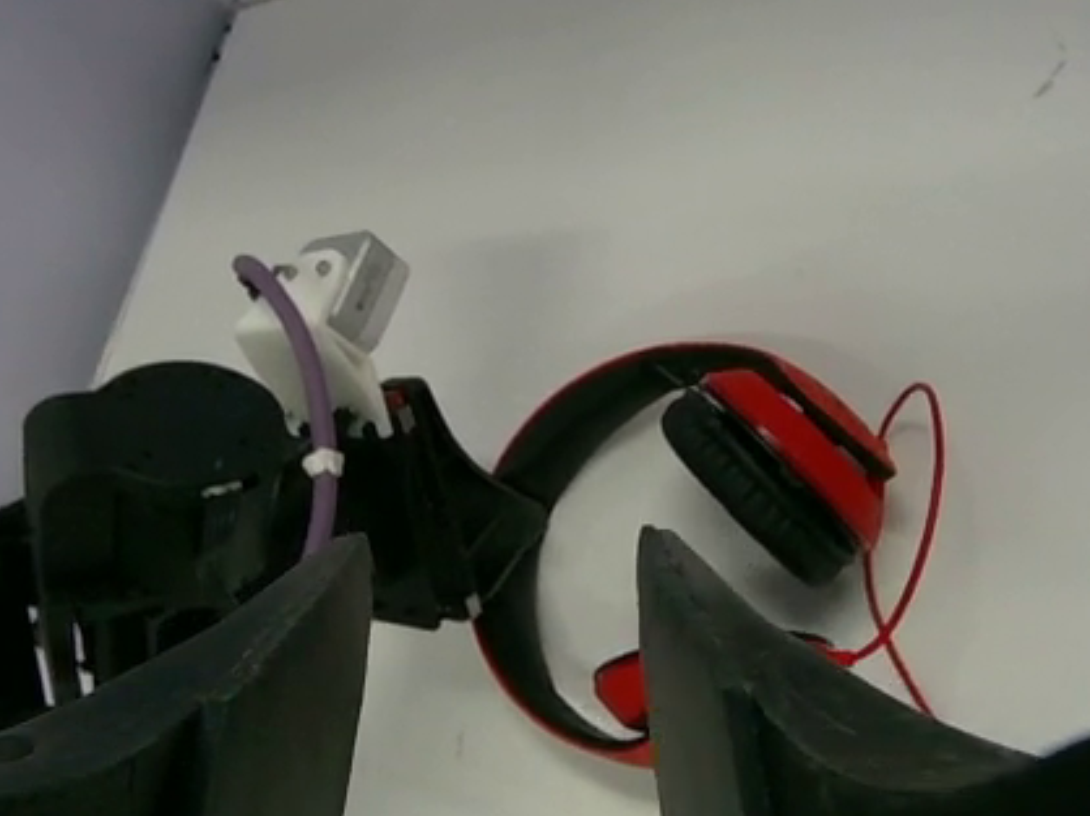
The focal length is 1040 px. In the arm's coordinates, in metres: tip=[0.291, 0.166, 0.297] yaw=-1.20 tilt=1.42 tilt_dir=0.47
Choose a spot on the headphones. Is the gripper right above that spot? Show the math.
Headphones: pixel (780, 452)
Where the gripper would land: (979, 800)
Error right in the picture ≈ -0.022 m
Error up in the picture ≈ 0.103 m
Picture right, in the arm's axes = (cos(yaw), sin(yaw)) = (cos(-1.20), sin(-1.20)) = (0.362, -0.932)
Picture up, in the arm's axes = (-sin(yaw), cos(yaw)) = (0.932, 0.362)
Move = error right * picture right + error up * picture up = -0.022 * (0.362, -0.932) + 0.103 * (0.932, 0.362) = (0.088, 0.058) m
Target = tip + move = (0.291, 0.166) + (0.088, 0.058) = (0.379, 0.224) m
Distance to move = sqrt(0.088^2 + 0.058^2) = 0.105 m
Lined up (within 0.02 m)? 0.105 >= 0.02, so no
